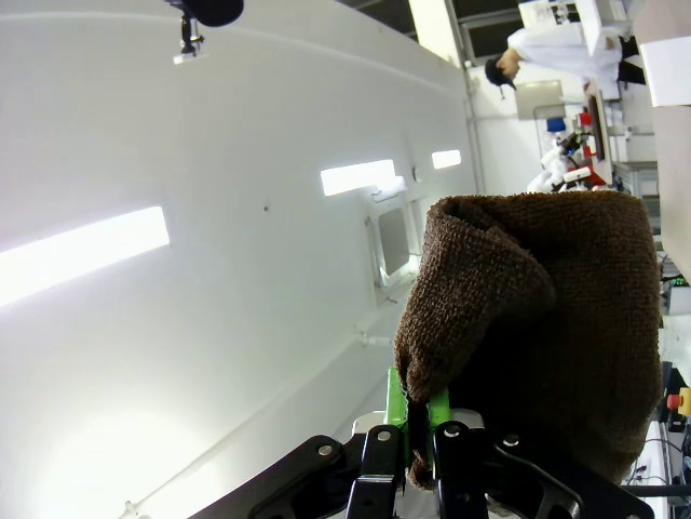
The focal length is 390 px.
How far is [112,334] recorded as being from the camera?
139.7 cm

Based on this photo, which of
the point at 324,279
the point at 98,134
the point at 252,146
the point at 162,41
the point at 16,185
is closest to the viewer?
the point at 16,185

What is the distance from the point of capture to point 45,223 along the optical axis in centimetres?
116.5

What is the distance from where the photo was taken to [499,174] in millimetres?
5338

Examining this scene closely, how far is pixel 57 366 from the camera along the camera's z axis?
1.194m

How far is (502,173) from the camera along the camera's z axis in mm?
5318

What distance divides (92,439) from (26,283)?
0.675 m

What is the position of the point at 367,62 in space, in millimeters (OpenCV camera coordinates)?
(235, -1745, 2974)

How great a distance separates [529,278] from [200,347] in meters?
1.824

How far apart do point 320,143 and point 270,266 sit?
3.014 ft

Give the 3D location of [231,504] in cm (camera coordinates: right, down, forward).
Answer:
(-2.4, 5.2, 7.6)

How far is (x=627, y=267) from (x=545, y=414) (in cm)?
5.7

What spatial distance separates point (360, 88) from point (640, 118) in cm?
298.3

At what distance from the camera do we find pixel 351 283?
108.36 inches

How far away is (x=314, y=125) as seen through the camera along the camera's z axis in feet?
7.968

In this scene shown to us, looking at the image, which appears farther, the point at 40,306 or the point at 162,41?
the point at 162,41

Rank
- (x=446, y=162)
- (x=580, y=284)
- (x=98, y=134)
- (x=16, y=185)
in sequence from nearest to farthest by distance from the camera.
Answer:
(x=580, y=284), (x=16, y=185), (x=98, y=134), (x=446, y=162)

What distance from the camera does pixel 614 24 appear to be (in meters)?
1.167

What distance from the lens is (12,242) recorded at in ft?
3.460

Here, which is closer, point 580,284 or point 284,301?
point 580,284

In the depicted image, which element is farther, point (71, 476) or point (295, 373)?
point (295, 373)

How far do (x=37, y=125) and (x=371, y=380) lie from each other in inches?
102.88

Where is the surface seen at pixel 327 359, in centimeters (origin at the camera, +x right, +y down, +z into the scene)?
(-7.6, 57.2, 251.4)
